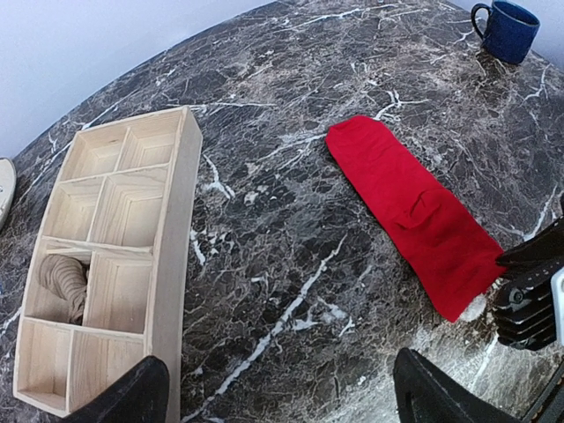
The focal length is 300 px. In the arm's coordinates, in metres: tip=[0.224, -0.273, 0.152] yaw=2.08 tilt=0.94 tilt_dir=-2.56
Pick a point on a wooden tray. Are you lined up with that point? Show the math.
Wooden tray: pixel (118, 213)
Spot straight below the gripper: (299, 369)
Offset right in the image ≈ -0.177 m
Offset up in the image ≈ 0.142 m
Image right, in the arm's axes = (cos(yaw), sin(yaw)) = (cos(2.08), sin(2.08)) = (-0.487, 0.873)
Image up, in the arm's axes = (-sin(yaw), cos(yaw)) = (-0.873, -0.487)
Move = offset right × image right + offset up × image up = -0.177 × (-0.487, 0.873) + 0.142 × (-0.873, -0.487) = (-0.038, -0.224) m
New position = tip + move = (0.224, -0.273) + (-0.038, -0.224) = (0.186, -0.497) m
Distance to move = √((-0.038)² + (-0.224)²) = 0.227 m
Lined up (within 0.02 m)? 0.227 ≥ 0.02, so no
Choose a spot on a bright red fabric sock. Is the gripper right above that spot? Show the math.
Bright red fabric sock: pixel (449, 250)
Spot straight below the gripper: (299, 369)
Offset right in the image ≈ 0.135 m
Offset up in the image ≈ 0.085 m
Image right, in the arm's axes = (cos(yaw), sin(yaw)) = (cos(2.08), sin(2.08)) = (-0.487, 0.873)
Image up, in the arm's axes = (-sin(yaw), cos(yaw)) = (-0.873, -0.487)
Move = offset right × image right + offset up × image up = 0.135 × (-0.487, 0.873) + 0.085 × (-0.873, -0.487) = (-0.140, 0.076) m
New position = tip + move = (0.224, -0.273) + (-0.140, 0.076) = (0.084, -0.197) m
Distance to move = √((-0.140)² + 0.076²) = 0.159 m
Lined up (within 0.02 m)? 0.159 ≥ 0.02, so no
